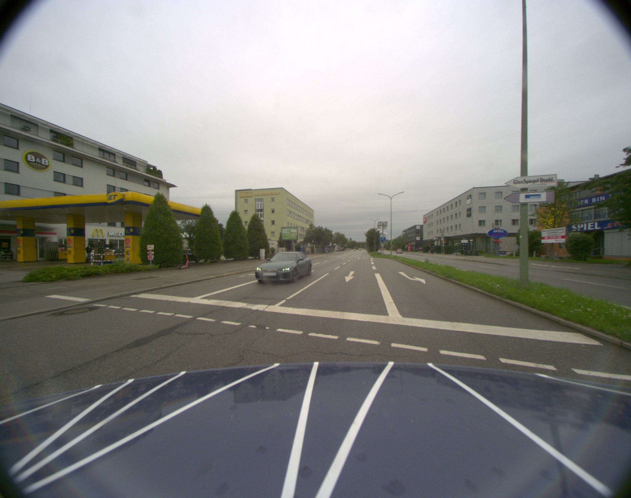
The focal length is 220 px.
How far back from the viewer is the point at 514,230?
4895cm

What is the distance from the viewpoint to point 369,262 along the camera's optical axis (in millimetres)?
25053

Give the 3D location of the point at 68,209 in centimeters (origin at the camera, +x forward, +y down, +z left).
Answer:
(1761, -334, 1974)

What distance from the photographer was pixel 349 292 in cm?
853

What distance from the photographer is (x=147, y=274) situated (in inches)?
532

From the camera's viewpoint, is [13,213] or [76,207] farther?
[13,213]

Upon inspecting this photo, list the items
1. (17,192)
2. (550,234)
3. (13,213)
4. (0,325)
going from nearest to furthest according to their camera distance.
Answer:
(0,325) → (13,213) → (550,234) → (17,192)

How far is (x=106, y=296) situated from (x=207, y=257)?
40.8ft

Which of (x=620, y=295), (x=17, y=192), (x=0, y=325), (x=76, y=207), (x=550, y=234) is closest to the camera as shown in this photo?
(x=0, y=325)

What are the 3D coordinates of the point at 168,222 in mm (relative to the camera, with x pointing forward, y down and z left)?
(15835, -2102, 10579)

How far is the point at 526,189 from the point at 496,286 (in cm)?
309

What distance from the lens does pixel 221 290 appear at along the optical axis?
371 inches

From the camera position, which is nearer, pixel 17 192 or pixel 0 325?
pixel 0 325

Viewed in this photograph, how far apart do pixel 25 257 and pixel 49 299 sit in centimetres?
2518

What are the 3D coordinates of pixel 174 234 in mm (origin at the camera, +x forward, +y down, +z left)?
(16009, -1209, 10244)

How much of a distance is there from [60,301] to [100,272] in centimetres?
493

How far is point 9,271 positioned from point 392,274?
27.2 m

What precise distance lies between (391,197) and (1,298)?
37751 mm

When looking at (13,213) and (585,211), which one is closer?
(13,213)

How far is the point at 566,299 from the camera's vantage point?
567 cm

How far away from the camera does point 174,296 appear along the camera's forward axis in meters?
8.25

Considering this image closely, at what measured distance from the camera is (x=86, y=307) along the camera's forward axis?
6833 mm

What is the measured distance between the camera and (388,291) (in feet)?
28.1
